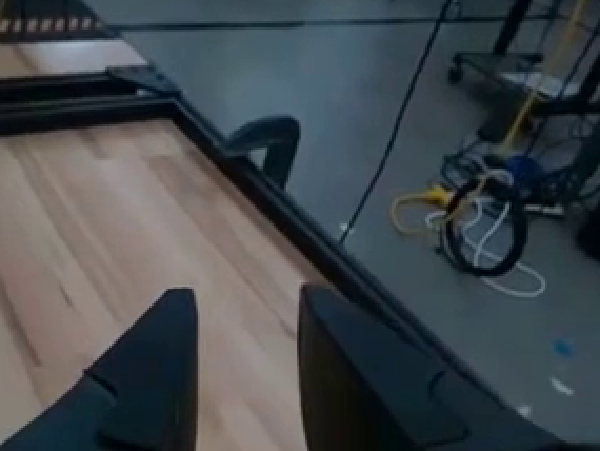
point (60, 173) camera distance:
55.6 cm
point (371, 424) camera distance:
7.5 cm
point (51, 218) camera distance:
50.8 cm
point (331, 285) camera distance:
55.5 cm
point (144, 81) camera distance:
69.1 cm
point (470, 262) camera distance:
219.3 cm
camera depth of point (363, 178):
246.0 cm
